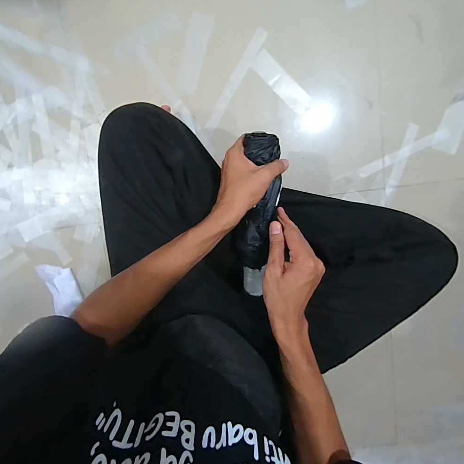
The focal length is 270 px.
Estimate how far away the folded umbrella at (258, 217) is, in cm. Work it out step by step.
Edges: (264, 131), (249, 295)
Physical size ≈ 25.0 cm
Size in pixels = √((264 − 249)² + (295 − 131)²) = 165 px
Distance = focal length × physical size / size in pixels = 270 × 25.0 / 165 = 40.9 cm
